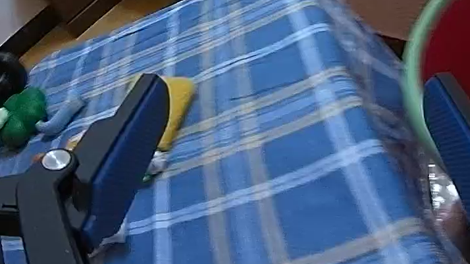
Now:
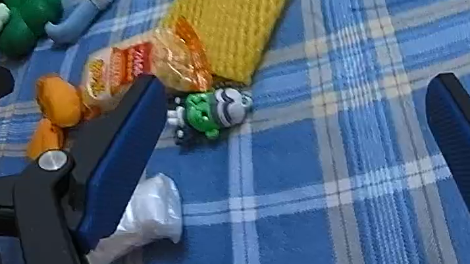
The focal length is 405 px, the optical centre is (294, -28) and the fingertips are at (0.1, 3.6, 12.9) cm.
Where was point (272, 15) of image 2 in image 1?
[182, 107]
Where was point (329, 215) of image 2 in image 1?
[209, 219]
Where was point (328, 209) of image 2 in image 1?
[209, 216]
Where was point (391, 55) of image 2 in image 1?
[251, 124]
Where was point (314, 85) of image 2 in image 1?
[205, 146]
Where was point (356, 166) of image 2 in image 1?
[226, 189]
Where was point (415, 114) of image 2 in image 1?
[262, 157]
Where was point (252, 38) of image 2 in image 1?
[170, 121]
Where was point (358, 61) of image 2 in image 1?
[231, 129]
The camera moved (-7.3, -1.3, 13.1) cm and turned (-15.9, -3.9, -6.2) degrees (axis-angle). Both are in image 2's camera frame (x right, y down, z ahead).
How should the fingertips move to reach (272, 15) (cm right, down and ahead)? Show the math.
In image 1: (182, 107)
Lens distortion: too large to triangulate
Depth ≈ 23.5 cm
Right of the camera = (x − centre x) × depth ÷ focal length = (272 − 294) × 23.5 ÷ 405 = -1.3 cm
Down from the camera = (y − centre y) × depth ÷ focal length = (15 − (-28)) × 23.5 ÷ 405 = 2.5 cm
From the fingertips = (right, down, depth) − fingertips = (-1.3, 2.5, 23.5) − (0.1, 3.6, 12.9) = (-1.4, -1.1, 10.6) cm
If I closed now, would that point be between the fingertips? no
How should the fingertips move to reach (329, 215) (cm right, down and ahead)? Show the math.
In image 1: (209, 219)
Lens distortion: too large to triangulate
Depth ≈ 15.8 cm
Right of the camera ≈ 1.6 cm
Down from the camera ≈ 10.9 cm
From the fingertips = (right, down, depth) − fingertips = (1.6, 10.9, 15.8) − (0.1, 3.6, 12.9) = (1.5, 7.3, 2.9) cm
If I closed now, would that point be between the fingertips? no
